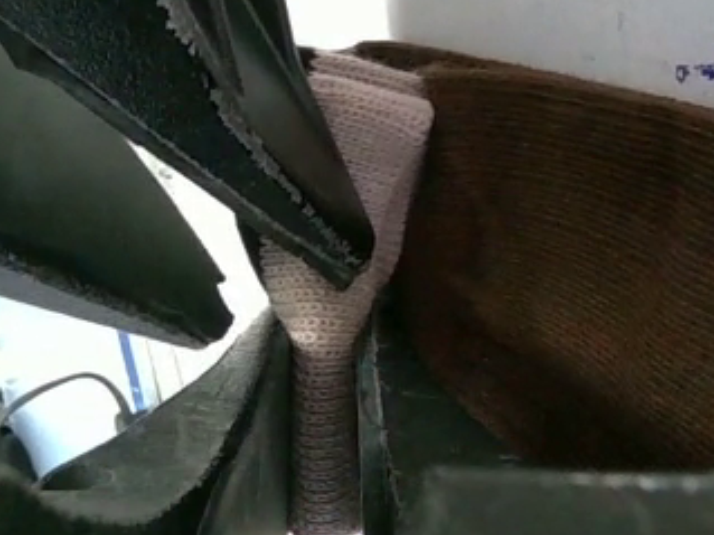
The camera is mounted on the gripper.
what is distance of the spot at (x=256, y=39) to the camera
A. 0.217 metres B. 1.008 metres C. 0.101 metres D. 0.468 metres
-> C.
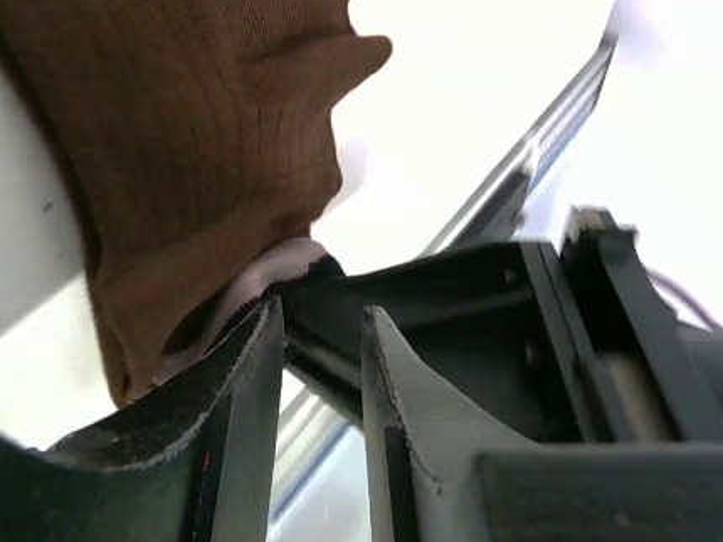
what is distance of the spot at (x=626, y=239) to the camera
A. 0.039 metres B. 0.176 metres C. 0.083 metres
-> B.
